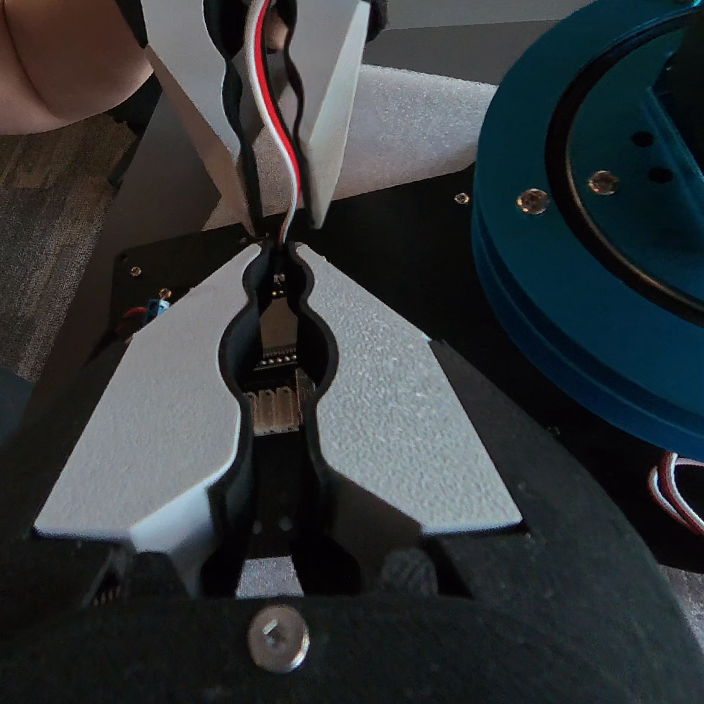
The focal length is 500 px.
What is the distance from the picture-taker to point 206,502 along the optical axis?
7.0 cm

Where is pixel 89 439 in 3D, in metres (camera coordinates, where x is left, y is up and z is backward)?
(0.040, -0.013, -0.074)

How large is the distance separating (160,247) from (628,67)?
7.02 inches

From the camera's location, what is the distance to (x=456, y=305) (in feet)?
0.61

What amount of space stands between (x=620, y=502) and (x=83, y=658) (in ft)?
0.49

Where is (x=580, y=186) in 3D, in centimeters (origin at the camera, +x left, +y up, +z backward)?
(-4.9, 3.7, -11.5)

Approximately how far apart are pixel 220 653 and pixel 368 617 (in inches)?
0.60

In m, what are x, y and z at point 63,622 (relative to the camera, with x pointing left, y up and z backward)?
(0.030, -0.027, -0.052)

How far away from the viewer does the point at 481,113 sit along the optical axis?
0.712 ft

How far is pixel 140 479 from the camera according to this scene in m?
0.07

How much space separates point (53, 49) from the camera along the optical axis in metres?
0.28

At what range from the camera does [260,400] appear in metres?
0.16

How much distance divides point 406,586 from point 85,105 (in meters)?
0.39

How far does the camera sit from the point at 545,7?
67.3 cm

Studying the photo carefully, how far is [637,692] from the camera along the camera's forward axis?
2.31 inches

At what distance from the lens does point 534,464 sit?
0.259 ft
